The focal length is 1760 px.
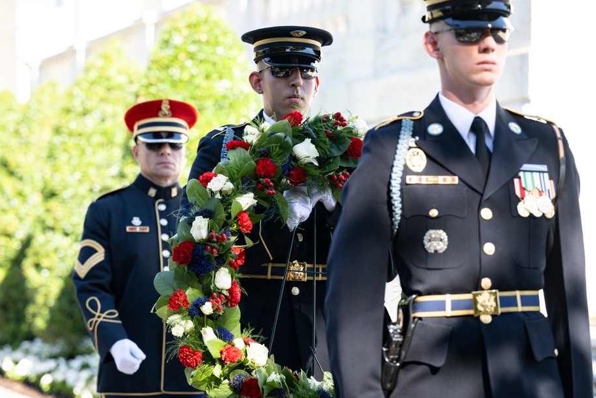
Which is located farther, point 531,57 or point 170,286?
point 531,57

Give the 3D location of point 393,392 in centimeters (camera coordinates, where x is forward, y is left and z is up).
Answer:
(501, -27, -55)

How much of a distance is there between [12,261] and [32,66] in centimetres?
2038

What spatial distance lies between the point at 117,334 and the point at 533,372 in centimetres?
512

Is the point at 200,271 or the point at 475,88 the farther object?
the point at 200,271

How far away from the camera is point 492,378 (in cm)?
495

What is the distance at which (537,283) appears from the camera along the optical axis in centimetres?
520

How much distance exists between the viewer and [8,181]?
25.7 meters

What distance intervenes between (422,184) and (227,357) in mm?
1894

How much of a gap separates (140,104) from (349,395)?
637cm

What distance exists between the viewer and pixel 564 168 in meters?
5.39

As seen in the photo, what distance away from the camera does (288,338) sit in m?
7.38

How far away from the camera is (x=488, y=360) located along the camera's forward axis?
4.95 metres

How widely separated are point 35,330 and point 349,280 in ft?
52.0

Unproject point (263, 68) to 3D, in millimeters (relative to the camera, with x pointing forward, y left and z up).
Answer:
(8112, 157, 602)

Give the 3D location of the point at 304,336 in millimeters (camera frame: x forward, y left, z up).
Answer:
(7349, -27, -573)

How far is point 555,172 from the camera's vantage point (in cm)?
537

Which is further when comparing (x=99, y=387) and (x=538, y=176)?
(x=99, y=387)

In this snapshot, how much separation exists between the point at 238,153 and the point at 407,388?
2.41 m

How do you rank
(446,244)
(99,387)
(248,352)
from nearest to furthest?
1. (446,244)
2. (248,352)
3. (99,387)

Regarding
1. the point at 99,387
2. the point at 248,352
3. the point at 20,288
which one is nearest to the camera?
the point at 248,352

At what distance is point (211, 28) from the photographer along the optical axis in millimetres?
17195

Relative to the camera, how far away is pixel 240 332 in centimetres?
720
